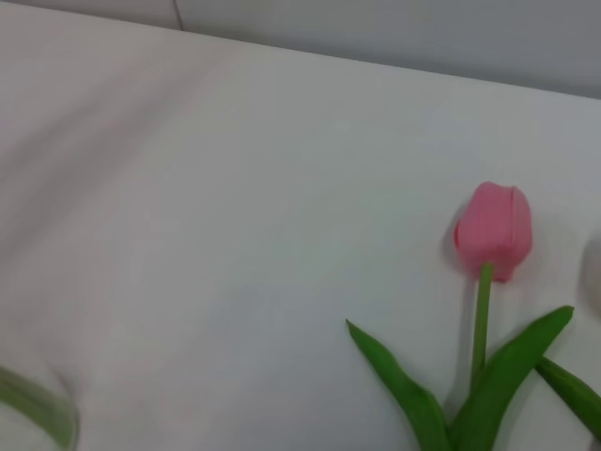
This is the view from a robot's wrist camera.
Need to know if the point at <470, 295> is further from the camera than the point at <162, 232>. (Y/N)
N.
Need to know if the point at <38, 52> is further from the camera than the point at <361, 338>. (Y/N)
Y.
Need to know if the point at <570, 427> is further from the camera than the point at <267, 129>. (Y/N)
N.
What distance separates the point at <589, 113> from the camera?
0.38 m.
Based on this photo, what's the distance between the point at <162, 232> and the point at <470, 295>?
0.18 m.
